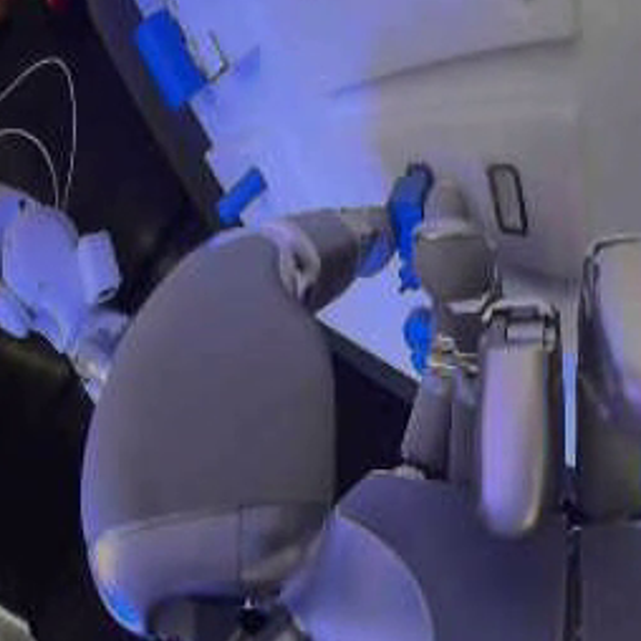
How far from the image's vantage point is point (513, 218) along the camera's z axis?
0.103 meters

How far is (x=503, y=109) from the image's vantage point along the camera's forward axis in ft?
0.275

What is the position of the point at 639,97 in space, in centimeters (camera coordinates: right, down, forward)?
(7.5, -4.3, 5.1)

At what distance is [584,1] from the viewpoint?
0.049m

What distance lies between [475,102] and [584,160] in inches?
1.45

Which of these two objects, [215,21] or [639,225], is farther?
[215,21]

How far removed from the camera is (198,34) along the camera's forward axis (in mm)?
165

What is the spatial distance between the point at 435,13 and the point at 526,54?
1.08 inches

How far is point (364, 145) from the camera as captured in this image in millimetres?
146

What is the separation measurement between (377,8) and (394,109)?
3.4 cm

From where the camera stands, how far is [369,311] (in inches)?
11.68

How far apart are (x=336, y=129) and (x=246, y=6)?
0.074 metres

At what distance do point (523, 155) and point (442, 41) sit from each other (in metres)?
0.037

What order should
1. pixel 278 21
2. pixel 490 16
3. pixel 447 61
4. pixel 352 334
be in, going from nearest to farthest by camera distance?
pixel 490 16
pixel 447 61
pixel 278 21
pixel 352 334

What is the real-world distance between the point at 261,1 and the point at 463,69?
0.339 feet

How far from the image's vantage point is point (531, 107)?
0.077 metres

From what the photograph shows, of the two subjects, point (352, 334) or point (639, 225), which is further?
point (352, 334)

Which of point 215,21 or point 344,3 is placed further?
point 215,21

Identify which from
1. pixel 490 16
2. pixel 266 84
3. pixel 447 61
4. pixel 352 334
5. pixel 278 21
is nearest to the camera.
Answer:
pixel 490 16

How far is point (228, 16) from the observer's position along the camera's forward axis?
5.89 inches

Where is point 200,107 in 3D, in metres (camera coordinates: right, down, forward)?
(-0.117, -0.154, 0.290)

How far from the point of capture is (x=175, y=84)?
0.746ft

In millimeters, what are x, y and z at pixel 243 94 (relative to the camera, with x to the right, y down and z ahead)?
(-56, -119, 210)
